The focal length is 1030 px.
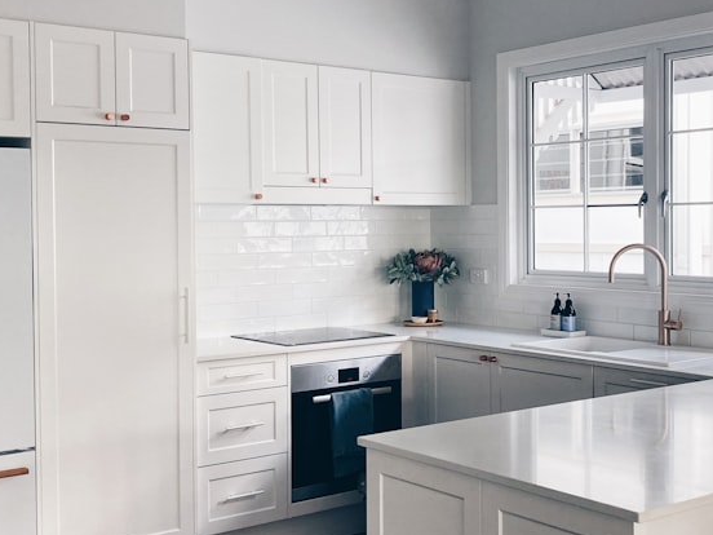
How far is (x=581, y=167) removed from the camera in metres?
4.97

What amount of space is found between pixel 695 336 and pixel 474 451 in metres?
2.19

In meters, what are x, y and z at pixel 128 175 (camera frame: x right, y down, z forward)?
(-0.90, -0.37, 4.20)

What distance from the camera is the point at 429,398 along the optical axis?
493 cm

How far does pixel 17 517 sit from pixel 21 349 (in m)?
0.61

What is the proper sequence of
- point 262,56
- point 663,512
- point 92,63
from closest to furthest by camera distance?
point 663,512, point 92,63, point 262,56

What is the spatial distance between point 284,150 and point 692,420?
2.62m

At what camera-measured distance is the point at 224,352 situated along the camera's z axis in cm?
449

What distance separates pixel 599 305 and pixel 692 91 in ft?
3.56

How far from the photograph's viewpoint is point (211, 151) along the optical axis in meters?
4.63

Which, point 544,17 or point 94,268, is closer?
point 94,268

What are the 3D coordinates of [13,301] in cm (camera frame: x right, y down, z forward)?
(-124, 12, 389)

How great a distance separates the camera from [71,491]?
13.5ft

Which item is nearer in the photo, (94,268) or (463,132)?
(94,268)

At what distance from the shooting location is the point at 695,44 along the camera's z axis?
4.32m

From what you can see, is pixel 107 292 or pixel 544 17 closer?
pixel 107 292

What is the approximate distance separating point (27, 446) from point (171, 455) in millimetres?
608

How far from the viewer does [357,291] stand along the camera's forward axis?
5.47 metres

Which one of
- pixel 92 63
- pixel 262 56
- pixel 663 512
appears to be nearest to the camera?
pixel 663 512

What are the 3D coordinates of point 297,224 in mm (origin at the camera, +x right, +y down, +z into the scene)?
(-292, -220, 5256)

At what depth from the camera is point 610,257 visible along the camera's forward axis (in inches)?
191

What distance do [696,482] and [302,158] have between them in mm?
3108

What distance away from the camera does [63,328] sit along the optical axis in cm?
407
